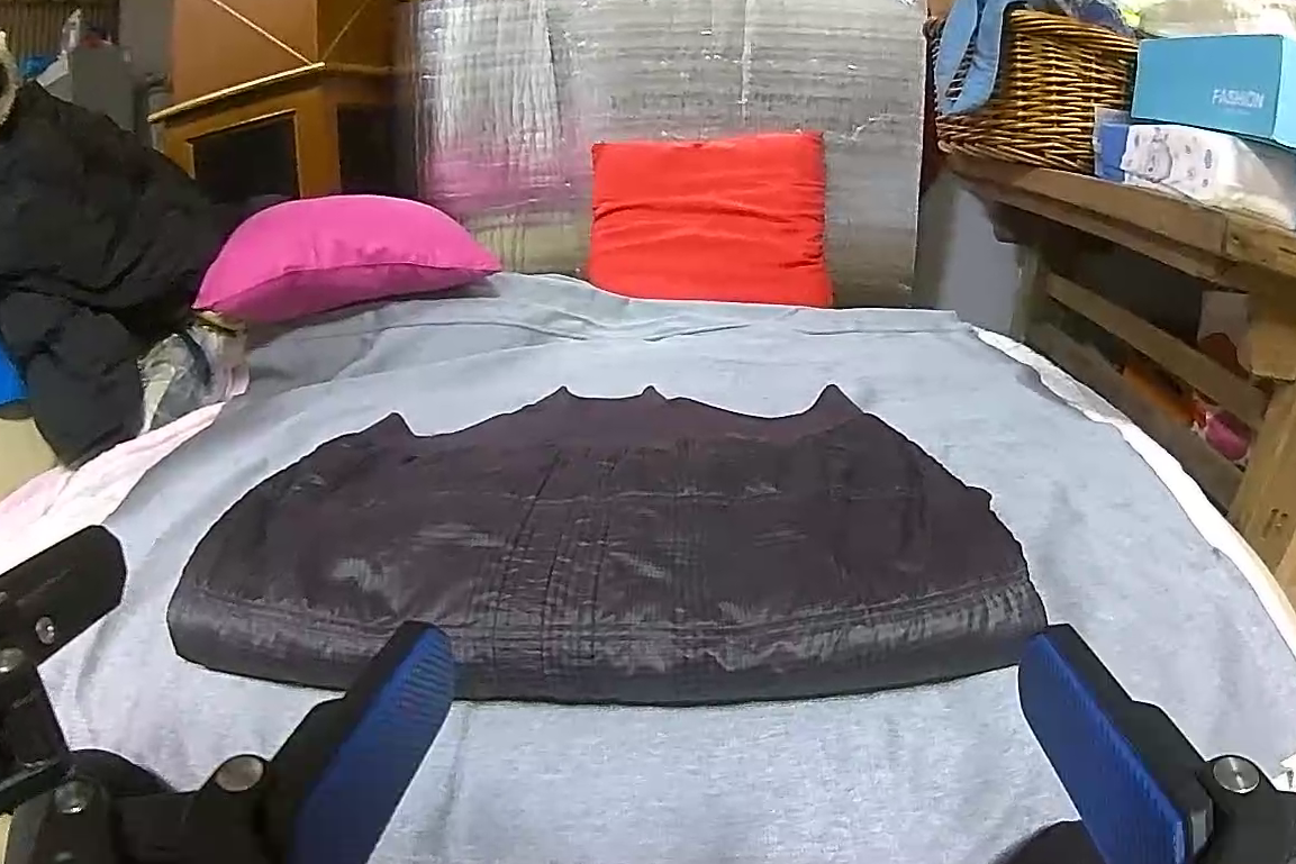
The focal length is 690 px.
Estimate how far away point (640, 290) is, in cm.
104.6
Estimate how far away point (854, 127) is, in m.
1.149
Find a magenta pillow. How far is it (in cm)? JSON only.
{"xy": [302, 256], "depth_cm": 70.3}
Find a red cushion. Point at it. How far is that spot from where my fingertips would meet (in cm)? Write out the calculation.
Where the fingertips would meet: pixel (736, 610), depth ≈ 12.9 cm
Red cushion: pixel (727, 216), depth ≈ 110.1 cm
Forward = object depth - fingertip depth = 110.1 - 12.9 = 97.2 cm
Right of the fingertips ≈ -0.5 cm
Down from the fingertips ≈ -37.1 cm
Straight-line distance = sqrt(forward^2 + right^2 + down^2) = sqrt(97.2^2 + (-0.5)^2 + (-37.1)^2) = 104.0 cm
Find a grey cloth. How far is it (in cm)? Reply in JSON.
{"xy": [884, 799], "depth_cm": 29.4}
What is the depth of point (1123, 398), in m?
1.055
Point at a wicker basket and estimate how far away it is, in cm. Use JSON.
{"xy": [1065, 69], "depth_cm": 73.0}
